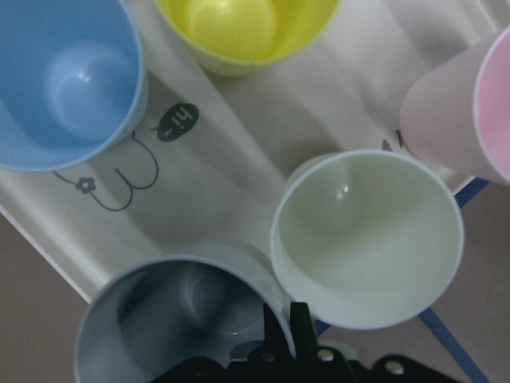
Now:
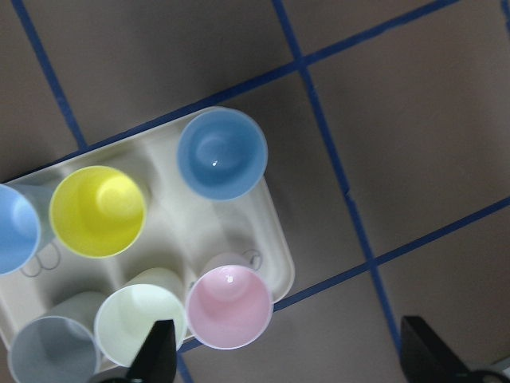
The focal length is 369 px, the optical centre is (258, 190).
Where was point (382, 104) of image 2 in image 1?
out of view
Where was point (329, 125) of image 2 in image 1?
out of view
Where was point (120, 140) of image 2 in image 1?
out of view
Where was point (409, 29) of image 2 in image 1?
out of view
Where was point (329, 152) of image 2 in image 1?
out of view
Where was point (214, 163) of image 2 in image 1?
out of view
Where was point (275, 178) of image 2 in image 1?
out of view
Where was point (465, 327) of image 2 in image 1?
out of view
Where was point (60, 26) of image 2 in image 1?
out of view
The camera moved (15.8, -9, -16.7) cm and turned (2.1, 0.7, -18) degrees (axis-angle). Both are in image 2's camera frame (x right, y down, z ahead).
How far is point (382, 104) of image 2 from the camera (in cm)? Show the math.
Match in image 1: out of view, so can't triangulate
Estimated depth ~ 40.6 cm
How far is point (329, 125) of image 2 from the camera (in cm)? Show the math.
Match in image 1: out of view, so can't triangulate
Estimated depth ~ 40.2 cm
